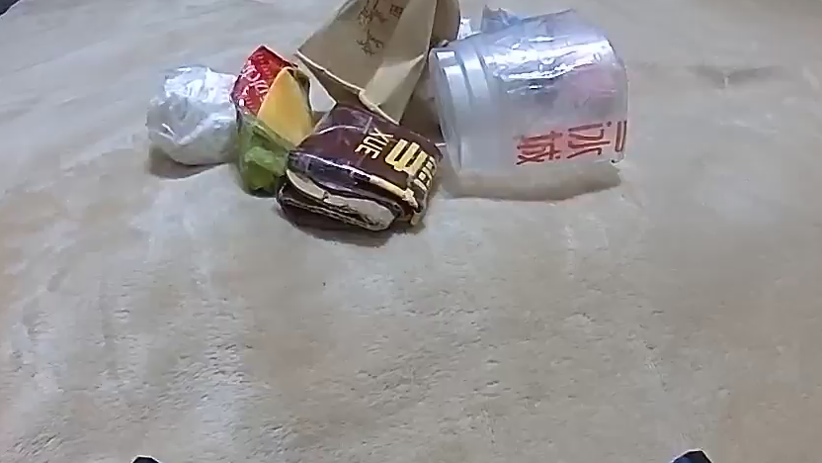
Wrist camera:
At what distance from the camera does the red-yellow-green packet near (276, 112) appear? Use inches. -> 9.9 inches.
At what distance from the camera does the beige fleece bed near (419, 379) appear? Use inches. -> 7.5 inches.
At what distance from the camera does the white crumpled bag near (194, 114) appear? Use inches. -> 10.4 inches.
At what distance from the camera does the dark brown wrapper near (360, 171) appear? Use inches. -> 9.0 inches.
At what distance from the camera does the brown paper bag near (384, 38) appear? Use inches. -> 11.4 inches.
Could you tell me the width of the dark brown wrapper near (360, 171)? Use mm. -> 58 millimeters.
